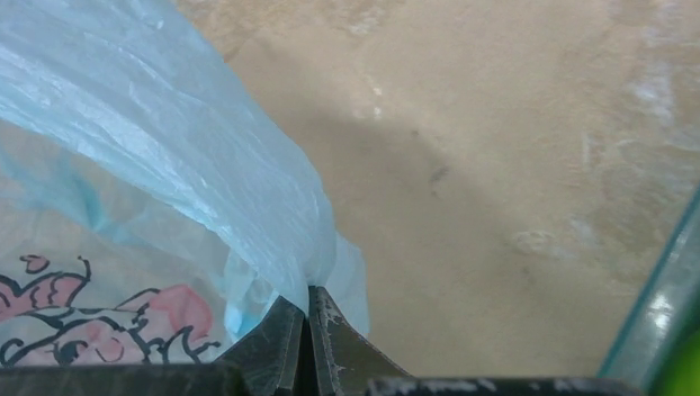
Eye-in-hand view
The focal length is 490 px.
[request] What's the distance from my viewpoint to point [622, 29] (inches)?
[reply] 9.8 in or so.
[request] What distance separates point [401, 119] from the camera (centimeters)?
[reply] The depth is 29.1 cm.
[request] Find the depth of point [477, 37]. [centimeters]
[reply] It's roughly 27.7 cm from the lens.
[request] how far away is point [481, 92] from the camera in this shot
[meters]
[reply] Somewhere near 0.274 m.
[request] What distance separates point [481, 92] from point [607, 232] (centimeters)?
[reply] ~9.6 cm
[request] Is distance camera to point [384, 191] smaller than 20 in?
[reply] yes
